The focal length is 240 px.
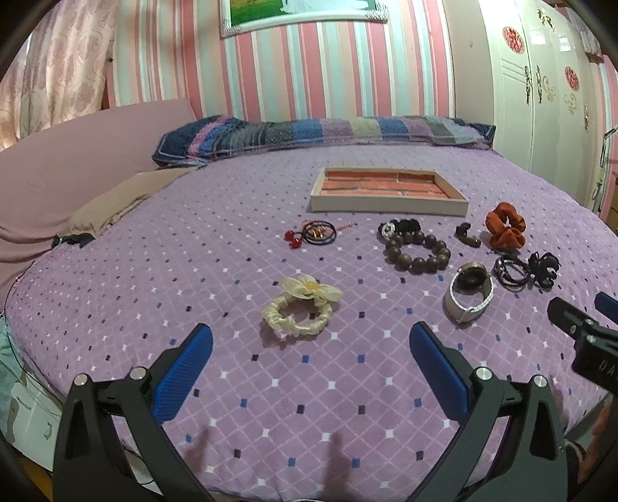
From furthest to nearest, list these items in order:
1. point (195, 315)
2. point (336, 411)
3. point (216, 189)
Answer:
point (216, 189), point (195, 315), point (336, 411)

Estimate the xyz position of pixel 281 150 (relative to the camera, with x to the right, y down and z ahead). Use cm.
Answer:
(-15.1, -54.8, 118.5)

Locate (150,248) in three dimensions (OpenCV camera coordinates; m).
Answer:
(-0.324, -0.011, 0.405)

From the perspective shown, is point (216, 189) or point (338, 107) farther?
point (338, 107)

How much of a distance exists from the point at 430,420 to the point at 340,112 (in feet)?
6.332

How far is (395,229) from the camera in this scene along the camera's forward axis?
0.327 meters

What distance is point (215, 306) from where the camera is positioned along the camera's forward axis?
0.871ft

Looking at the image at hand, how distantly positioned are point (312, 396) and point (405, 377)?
3.31 inches

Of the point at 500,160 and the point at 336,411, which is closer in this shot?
the point at 336,411

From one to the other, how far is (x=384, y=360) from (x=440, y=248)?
0.619ft

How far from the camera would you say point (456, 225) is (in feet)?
1.220

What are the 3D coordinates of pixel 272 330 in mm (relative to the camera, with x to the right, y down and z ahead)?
(-39, 80, 237)

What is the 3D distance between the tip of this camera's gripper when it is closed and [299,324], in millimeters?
107

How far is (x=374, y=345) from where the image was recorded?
0.686 feet

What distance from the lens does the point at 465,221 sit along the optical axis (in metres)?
0.389

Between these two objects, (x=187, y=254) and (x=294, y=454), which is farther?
(x=187, y=254)

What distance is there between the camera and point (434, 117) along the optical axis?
1359 mm

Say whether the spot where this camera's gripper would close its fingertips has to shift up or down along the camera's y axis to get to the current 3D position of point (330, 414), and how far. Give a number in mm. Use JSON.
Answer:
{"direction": "down", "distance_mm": 99}

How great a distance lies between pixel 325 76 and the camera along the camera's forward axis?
1.457m

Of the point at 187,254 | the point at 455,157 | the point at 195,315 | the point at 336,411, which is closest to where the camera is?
the point at 336,411

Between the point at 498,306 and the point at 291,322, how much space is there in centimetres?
23.8

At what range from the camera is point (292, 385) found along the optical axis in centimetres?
18.8

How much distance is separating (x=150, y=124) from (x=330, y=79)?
1.353m

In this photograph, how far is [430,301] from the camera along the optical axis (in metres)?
0.238

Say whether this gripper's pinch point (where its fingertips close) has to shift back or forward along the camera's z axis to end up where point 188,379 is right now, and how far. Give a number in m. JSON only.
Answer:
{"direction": "back", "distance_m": 0.052}

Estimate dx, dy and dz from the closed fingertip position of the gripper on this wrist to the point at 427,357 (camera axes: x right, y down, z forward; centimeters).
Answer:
(5.1, 1.0, -4.5)

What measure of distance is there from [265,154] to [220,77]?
1.116 meters
